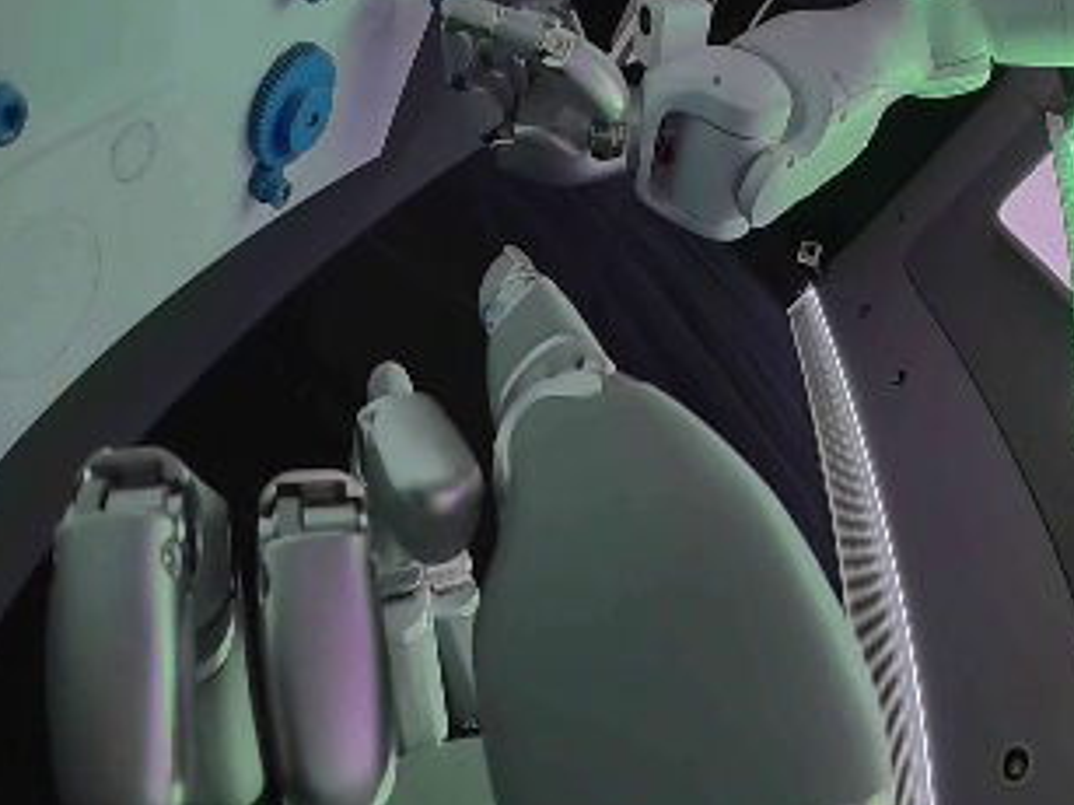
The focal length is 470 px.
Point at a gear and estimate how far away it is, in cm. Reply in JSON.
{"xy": [295, 85], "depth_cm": 20.8}
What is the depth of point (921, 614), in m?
1.184
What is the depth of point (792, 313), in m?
2.657
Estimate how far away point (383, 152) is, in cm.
40.8
